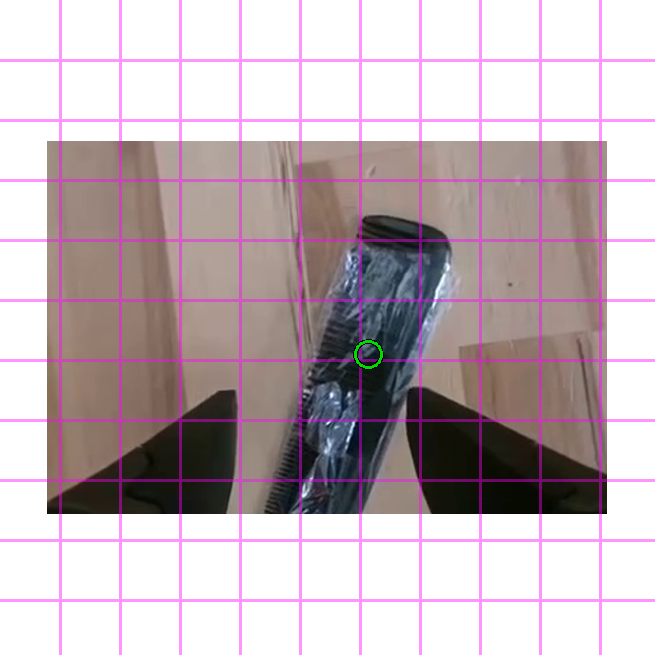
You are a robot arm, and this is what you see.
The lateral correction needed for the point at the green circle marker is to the right.
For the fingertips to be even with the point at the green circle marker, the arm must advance 32mm.
